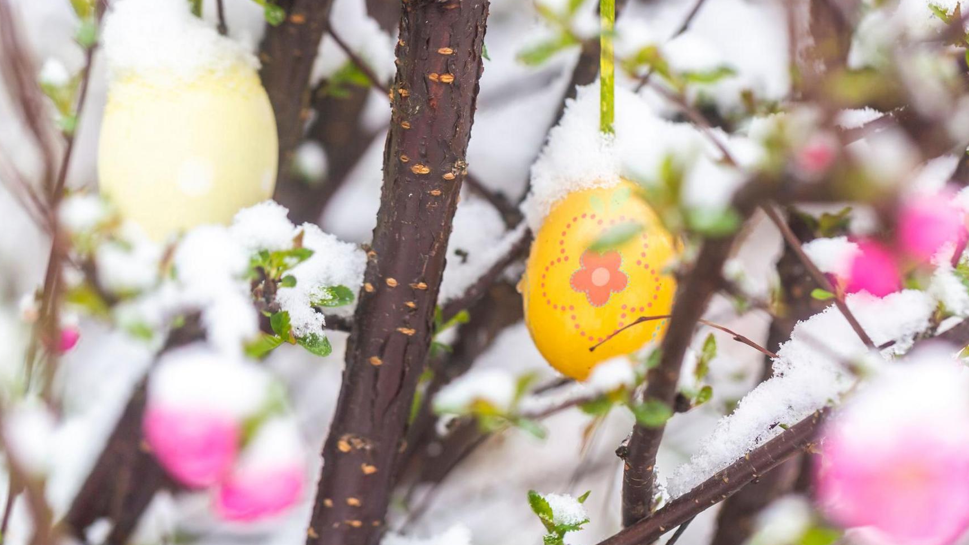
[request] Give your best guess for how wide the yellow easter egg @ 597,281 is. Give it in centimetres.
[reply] It measures about 4.5 cm.
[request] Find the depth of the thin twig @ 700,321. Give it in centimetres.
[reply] I'd say 24.4 cm.
